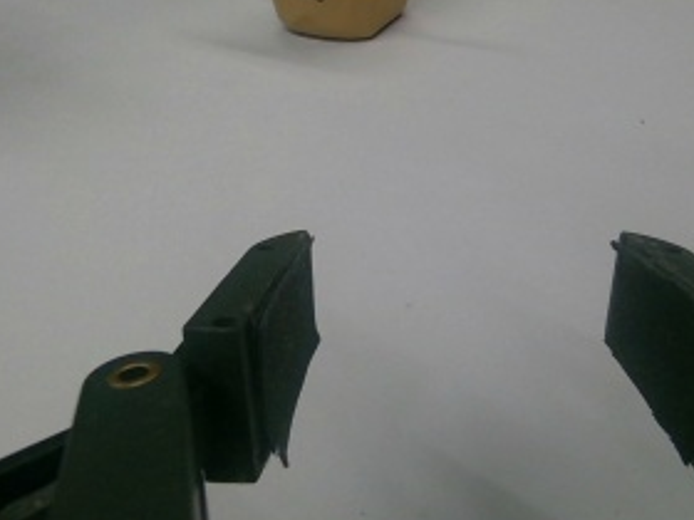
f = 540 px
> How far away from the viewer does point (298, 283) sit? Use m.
The depth is 0.09 m.
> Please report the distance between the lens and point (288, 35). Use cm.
The camera is 34 cm from point (288, 35).
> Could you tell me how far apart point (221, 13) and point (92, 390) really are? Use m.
It's about 0.38 m.
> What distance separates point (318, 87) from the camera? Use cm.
Roughly 29 cm.
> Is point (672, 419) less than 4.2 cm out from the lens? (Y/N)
N
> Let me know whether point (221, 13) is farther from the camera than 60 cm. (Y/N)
N
